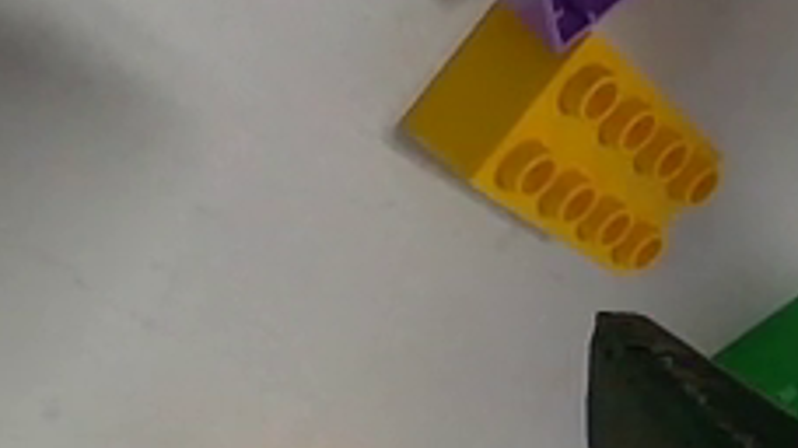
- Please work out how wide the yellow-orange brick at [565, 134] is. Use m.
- ~0.032 metres.
